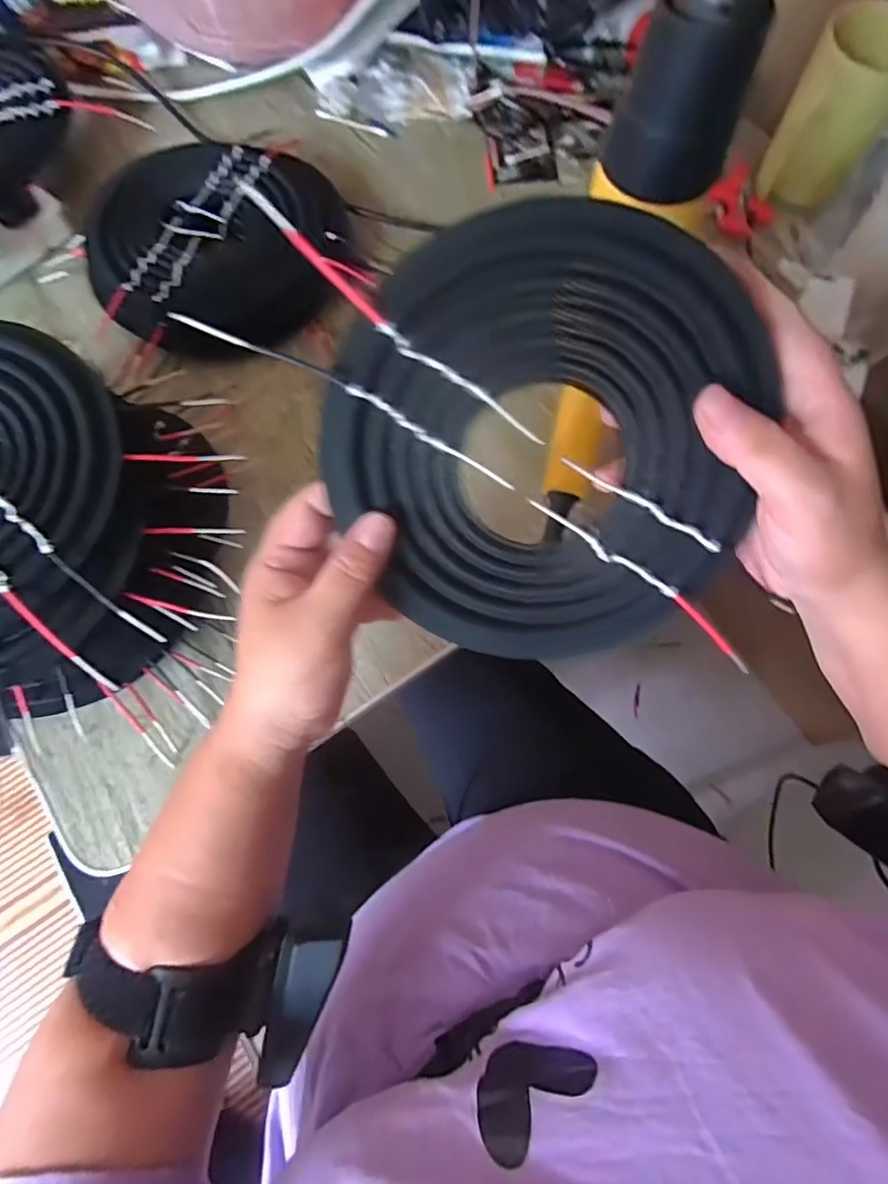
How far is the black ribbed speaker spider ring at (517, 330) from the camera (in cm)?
23.7
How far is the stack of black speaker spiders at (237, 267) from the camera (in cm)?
46.5
